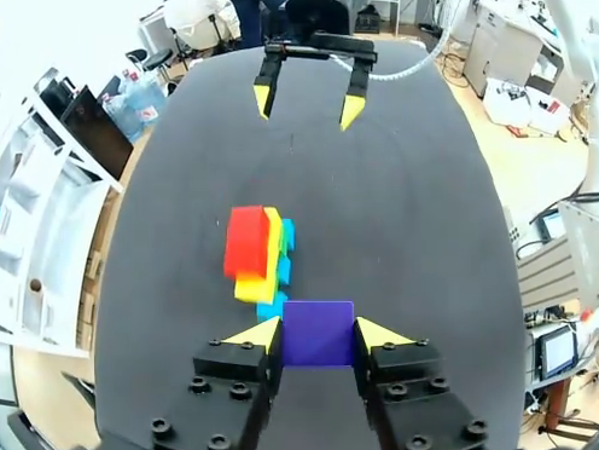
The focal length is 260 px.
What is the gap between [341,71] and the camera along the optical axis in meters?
0.49

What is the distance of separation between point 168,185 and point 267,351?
42.2 centimetres

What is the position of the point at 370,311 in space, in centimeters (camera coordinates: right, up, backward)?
(8.5, -10.5, -28.8)

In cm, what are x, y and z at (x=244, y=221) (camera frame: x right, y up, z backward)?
(-5.0, 0.3, -22.7)

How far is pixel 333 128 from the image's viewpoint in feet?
1.36

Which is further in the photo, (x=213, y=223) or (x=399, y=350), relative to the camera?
(x=213, y=223)

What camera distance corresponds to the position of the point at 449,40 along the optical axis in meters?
1.81

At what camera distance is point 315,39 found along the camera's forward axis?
238 millimetres

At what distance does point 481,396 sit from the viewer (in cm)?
20.9

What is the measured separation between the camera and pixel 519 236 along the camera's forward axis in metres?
0.52

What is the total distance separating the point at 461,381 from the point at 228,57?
87.5cm

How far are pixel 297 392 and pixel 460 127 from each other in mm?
512

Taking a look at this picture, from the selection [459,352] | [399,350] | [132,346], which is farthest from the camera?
[132,346]

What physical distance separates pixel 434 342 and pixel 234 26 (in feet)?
7.49

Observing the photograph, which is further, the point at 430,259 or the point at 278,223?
the point at 430,259

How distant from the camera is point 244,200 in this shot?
1.243 feet

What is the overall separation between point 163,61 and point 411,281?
2361 millimetres

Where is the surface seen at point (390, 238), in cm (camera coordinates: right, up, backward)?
(12.1, -1.9, -32.3)

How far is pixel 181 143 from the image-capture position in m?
0.46

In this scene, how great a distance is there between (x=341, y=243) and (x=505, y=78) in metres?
2.03

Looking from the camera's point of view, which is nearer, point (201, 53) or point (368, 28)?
point (201, 53)

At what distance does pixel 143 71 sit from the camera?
60.07 inches

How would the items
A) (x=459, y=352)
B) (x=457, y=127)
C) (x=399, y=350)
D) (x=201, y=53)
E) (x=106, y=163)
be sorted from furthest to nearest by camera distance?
(x=201, y=53), (x=106, y=163), (x=457, y=127), (x=459, y=352), (x=399, y=350)
